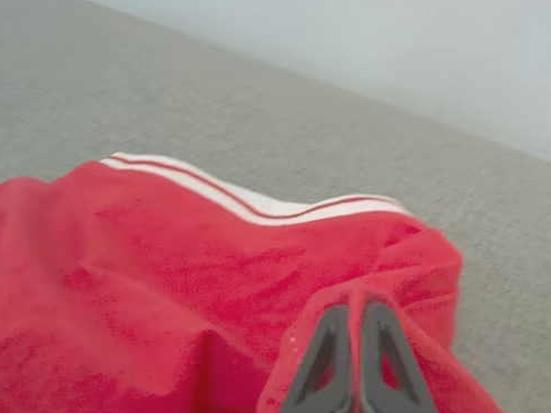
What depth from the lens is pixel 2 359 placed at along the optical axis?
149mm

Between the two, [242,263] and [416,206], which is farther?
[416,206]

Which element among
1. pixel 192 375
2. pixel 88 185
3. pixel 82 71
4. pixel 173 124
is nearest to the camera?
pixel 192 375

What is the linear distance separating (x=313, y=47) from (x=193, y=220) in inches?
15.61

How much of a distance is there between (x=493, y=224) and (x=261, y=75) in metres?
0.219

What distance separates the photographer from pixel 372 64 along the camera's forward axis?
54.2 cm

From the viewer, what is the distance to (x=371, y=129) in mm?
346

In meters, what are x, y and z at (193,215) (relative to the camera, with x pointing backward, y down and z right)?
(-0.227, 0.004, -0.031)

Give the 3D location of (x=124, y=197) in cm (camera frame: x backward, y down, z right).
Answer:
(-23.4, -0.2, -5.8)

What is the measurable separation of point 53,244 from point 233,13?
471mm

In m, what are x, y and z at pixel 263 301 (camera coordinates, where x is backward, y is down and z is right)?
(-0.196, 0.034, -0.004)

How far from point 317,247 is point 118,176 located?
9.8 centimetres

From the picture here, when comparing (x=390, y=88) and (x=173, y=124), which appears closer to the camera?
(x=173, y=124)

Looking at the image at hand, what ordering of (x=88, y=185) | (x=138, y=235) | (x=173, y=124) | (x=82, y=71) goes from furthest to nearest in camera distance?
(x=82, y=71), (x=173, y=124), (x=88, y=185), (x=138, y=235)

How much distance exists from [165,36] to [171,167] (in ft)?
0.794

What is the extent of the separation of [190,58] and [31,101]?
0.119 metres

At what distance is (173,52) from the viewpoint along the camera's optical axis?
1.433 feet

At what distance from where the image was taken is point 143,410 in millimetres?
148

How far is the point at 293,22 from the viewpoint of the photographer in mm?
582

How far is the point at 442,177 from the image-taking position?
295 millimetres

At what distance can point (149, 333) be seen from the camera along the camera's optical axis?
6.54 inches

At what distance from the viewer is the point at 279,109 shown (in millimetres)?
362
